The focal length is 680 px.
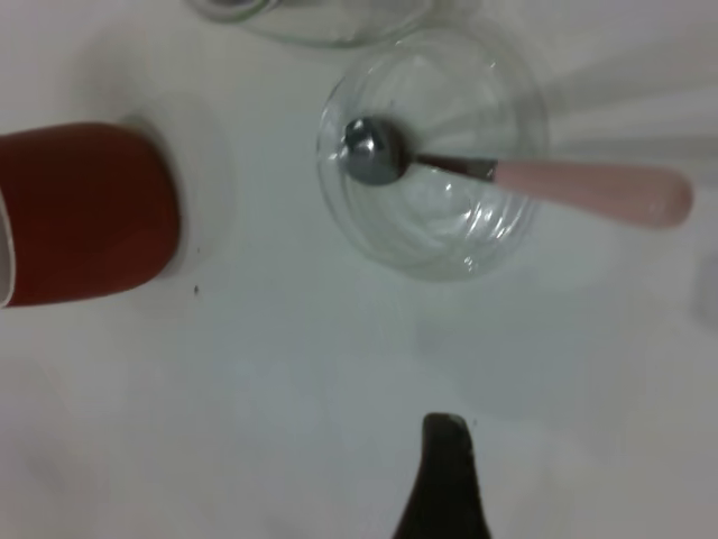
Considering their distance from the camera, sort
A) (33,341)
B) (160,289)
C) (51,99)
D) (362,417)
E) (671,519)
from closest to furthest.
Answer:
(671,519) → (362,417) → (160,289) → (51,99) → (33,341)

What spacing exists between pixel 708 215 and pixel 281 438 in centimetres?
23.6

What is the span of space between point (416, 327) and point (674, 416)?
0.099 metres

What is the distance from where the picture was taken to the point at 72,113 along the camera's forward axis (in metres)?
0.429

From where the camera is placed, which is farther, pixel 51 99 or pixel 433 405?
pixel 51 99

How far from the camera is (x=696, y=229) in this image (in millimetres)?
193

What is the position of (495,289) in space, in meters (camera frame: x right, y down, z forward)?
(0.051, 0.005, 0.244)

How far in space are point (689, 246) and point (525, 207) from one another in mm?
52

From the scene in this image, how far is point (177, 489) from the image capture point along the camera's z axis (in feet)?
1.467

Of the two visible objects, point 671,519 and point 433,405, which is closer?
point 671,519

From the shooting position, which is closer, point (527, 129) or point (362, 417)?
point (527, 129)

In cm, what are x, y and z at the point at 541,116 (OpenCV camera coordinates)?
(6.0, -5.1, 21.8)

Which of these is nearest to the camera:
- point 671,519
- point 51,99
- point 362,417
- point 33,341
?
point 671,519

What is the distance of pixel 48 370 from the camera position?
558mm

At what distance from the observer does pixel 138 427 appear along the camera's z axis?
1.534 feet

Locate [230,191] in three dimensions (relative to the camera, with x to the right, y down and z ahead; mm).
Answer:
(-60, -42, 336)

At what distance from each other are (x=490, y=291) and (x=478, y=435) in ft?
0.193

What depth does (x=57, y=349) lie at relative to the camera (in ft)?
1.760

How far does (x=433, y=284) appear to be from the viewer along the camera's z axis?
26.3 centimetres

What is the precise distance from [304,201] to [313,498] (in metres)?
0.152

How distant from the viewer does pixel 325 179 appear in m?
0.290

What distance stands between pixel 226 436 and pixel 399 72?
0.236 m

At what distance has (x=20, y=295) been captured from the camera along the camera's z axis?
0.324m
